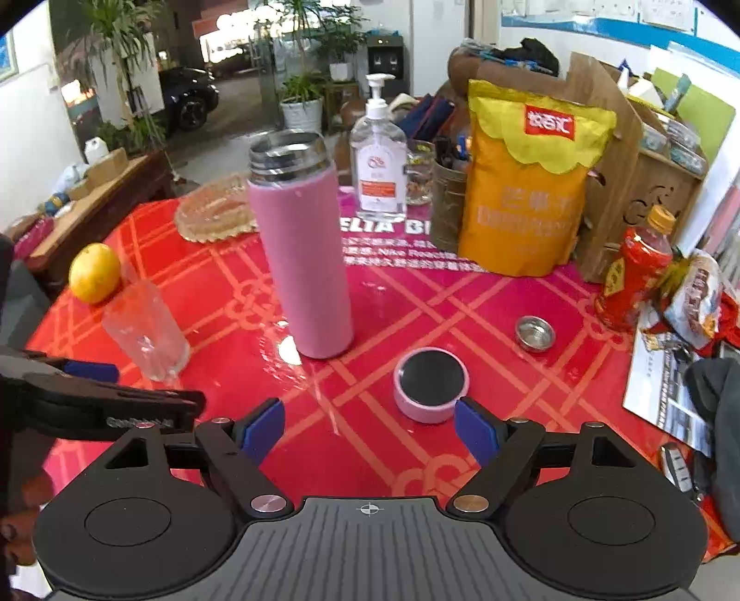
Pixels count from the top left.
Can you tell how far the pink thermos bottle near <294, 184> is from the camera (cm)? 21.1 centimeters
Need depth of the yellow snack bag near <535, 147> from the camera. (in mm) 307 millimeters
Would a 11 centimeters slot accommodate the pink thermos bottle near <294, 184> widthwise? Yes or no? Yes
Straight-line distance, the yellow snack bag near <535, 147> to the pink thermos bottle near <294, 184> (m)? 0.263 meters
